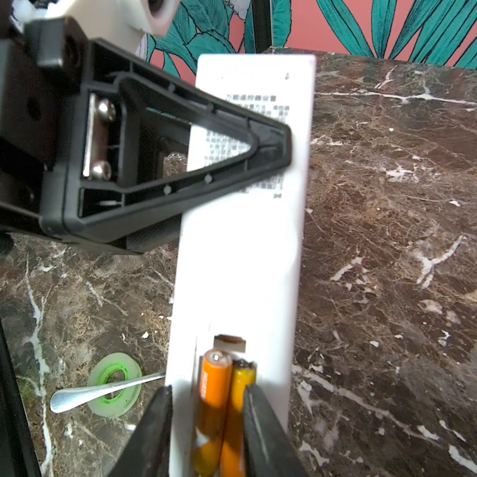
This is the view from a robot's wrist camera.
In a depth map from this camera where larger values mean farther, would the metal spoon at (108, 389) have a larger value than the remote at (240, 268)?
[A] no [B] yes
[B] yes
If a robot asked for the rightmost of the remote at (240, 268) and the metal spoon at (108, 389) picked the remote at (240, 268), did it make a mistake?
[A] yes [B] no
[B] no
If the remote at (240, 268) and the metal spoon at (108, 389) were accidentally swapped, on which side of the metal spoon at (108, 389) would the remote at (240, 268) then be, right or left?
[A] right [B] left
[B] left
Pulled directly away from the camera, would the remote at (240, 268) lead the way ahead of the metal spoon at (108, 389)?
[A] no [B] yes
[A] no
